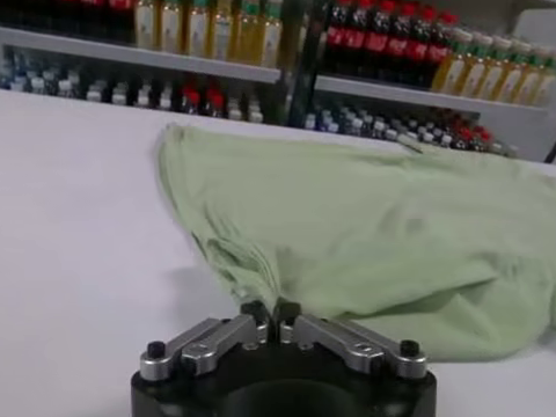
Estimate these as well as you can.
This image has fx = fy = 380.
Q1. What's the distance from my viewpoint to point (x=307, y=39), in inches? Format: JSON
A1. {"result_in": 41.5}

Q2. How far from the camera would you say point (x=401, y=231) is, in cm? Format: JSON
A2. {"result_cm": 33.7}

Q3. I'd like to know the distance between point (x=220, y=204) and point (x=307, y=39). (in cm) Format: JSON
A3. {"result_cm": 86.9}

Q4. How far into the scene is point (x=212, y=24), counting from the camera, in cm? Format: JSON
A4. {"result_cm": 108.8}

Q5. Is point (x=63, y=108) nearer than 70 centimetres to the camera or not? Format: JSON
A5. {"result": true}

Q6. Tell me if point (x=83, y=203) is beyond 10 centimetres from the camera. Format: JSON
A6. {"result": true}

